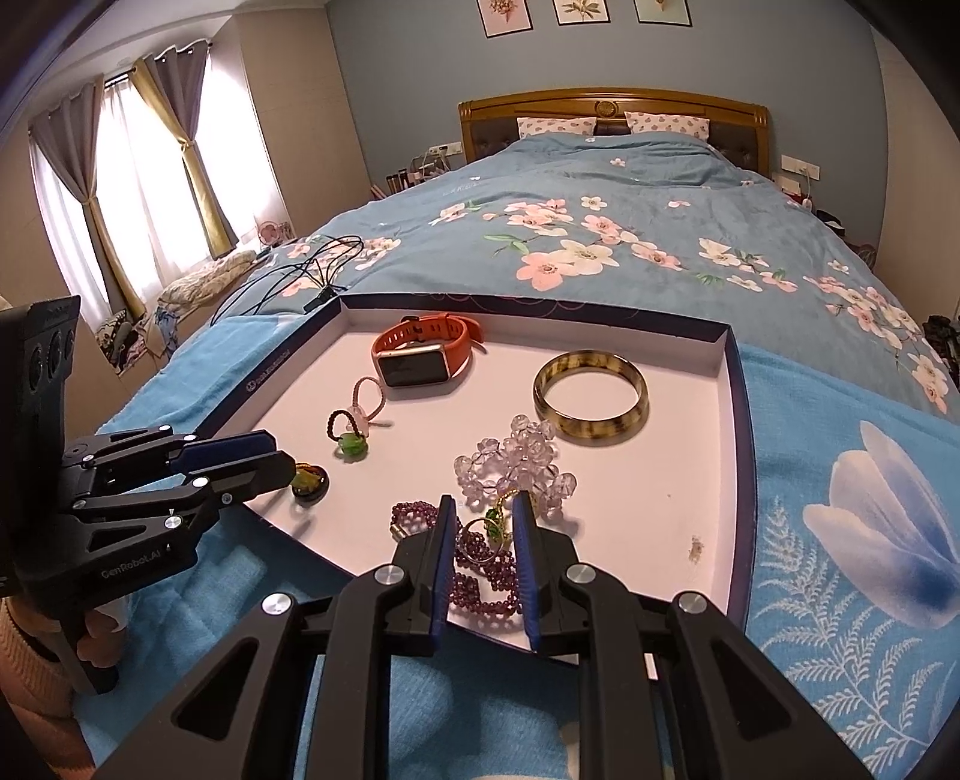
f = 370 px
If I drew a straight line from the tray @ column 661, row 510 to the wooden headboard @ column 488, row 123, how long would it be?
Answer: 236.9 cm.
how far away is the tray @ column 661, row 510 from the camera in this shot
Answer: 14.1 cm.
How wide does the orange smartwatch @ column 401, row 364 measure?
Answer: 6.3 cm.
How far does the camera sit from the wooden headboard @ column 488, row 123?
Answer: 169.4 cm.
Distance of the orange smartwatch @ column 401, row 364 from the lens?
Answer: 21.6 cm.
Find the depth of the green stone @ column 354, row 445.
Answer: 19.1 cm.
